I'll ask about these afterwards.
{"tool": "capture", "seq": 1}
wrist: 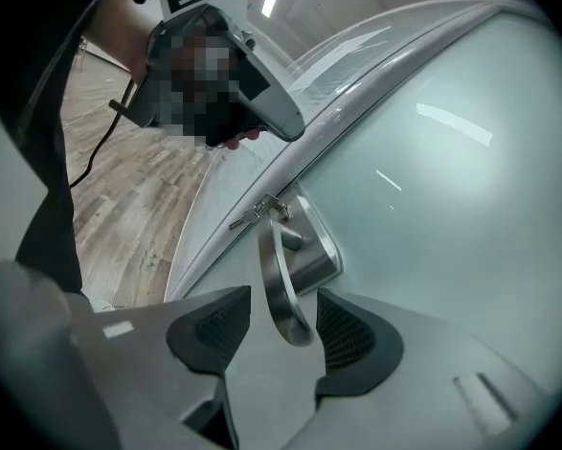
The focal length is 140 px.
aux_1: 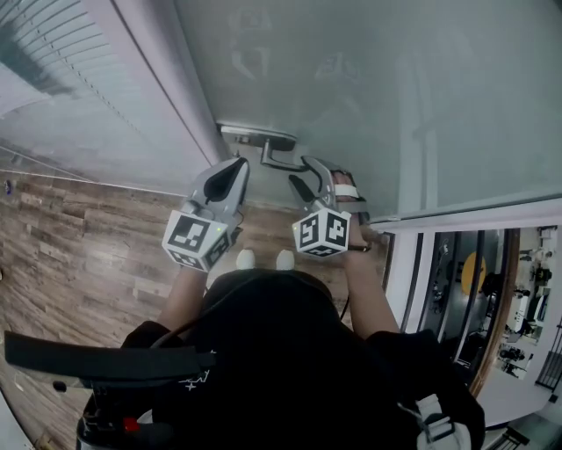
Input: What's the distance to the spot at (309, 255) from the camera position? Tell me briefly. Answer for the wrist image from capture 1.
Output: Roughly 156 mm.
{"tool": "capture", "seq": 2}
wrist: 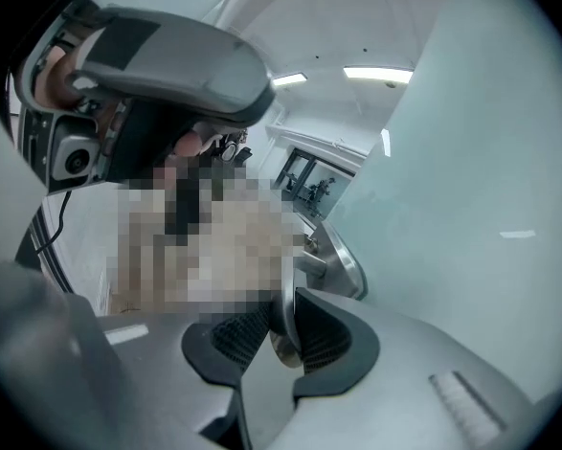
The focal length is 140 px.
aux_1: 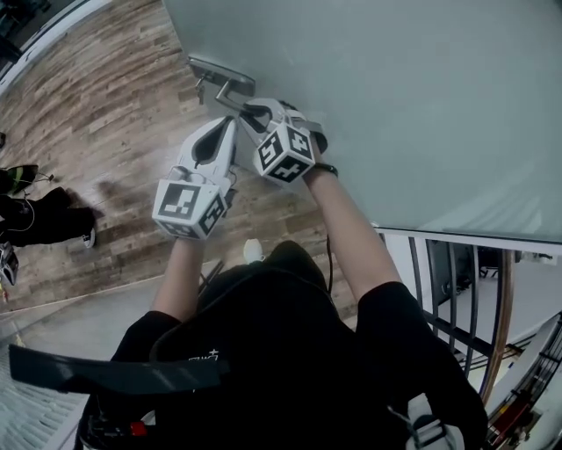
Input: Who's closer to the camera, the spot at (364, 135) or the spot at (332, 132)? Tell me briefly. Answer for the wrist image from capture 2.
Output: The spot at (364, 135) is closer.
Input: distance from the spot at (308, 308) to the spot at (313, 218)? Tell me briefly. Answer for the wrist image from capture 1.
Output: I get 107 mm.
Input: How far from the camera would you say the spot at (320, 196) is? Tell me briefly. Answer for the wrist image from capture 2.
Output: Its depth is about 3521 mm.
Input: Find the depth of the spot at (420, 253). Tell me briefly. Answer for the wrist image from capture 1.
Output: The spot at (420, 253) sits about 87 mm away.
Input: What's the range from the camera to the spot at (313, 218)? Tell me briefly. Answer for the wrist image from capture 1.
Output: The spot at (313, 218) sits about 178 mm away.
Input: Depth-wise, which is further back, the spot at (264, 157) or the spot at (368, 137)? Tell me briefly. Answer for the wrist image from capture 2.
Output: The spot at (264, 157).
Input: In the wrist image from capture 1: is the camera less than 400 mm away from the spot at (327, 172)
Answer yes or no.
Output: Yes
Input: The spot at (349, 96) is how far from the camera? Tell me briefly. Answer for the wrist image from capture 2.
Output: I'd estimate 2349 mm.
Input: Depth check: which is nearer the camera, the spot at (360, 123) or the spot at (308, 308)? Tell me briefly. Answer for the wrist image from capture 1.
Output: The spot at (308, 308).
